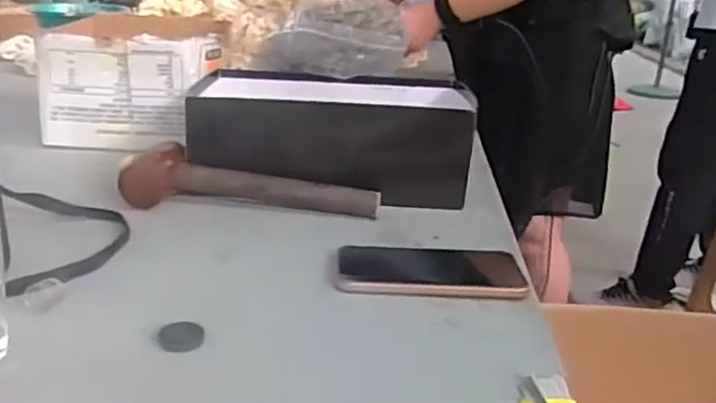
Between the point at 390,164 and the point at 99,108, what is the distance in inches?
15.81

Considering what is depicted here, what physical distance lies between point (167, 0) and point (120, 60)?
2.113 ft

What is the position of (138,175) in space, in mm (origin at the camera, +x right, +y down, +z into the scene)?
(-231, -27, 703)

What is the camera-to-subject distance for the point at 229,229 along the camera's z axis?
67.1 centimetres

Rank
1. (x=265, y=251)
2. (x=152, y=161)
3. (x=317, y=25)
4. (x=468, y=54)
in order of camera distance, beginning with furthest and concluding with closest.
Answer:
1. (x=468, y=54)
2. (x=317, y=25)
3. (x=152, y=161)
4. (x=265, y=251)

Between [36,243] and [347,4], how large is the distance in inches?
19.94

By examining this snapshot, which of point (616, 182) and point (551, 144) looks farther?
point (616, 182)

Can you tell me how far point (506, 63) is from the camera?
3.933 ft

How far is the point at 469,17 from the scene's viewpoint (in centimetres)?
112.9

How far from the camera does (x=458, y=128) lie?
0.761m

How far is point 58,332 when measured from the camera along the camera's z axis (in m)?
0.497

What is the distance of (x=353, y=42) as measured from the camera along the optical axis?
2.826 feet

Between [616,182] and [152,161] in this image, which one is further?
[616,182]

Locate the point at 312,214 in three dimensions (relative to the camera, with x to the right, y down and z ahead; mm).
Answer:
(-49, 14, 713)

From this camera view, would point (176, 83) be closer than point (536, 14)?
Yes

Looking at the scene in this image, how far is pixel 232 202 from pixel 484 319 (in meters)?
0.306

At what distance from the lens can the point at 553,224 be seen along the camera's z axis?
1322 millimetres

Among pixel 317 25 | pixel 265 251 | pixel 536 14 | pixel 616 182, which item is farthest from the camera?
pixel 616 182

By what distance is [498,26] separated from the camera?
1184mm

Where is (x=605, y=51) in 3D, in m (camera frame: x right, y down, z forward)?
(0.425, -0.258, 1.187)

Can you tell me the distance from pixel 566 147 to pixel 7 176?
0.907m

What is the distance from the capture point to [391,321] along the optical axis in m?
0.543

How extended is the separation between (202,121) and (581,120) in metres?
0.740
